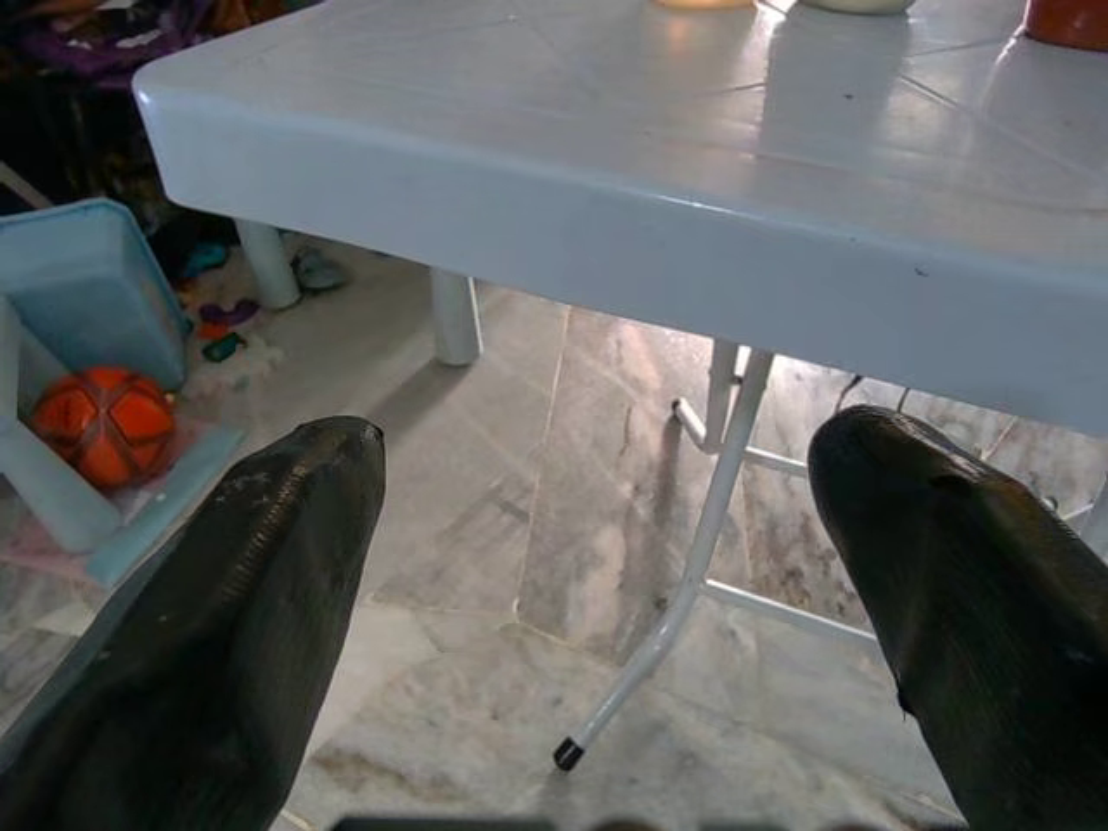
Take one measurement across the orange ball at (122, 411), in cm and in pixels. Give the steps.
Real span ≈ 15.2 cm
Edges: (71, 463), (151, 383)
Span in pixels = √((151 − 71)² + (463 − 383)²) = 113 px
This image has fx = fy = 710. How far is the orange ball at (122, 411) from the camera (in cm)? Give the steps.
Distance = focal length × real span / span in pixels = 710 × 15.2 / 113 = 95.5 cm
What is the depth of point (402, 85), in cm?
24.9
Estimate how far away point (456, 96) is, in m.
0.24
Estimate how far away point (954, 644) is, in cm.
7.0
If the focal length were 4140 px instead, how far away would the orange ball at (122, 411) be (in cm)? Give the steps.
Distance = focal length × real span / span in pixels = 4140 × 15.2 / 113 = 556.9 cm
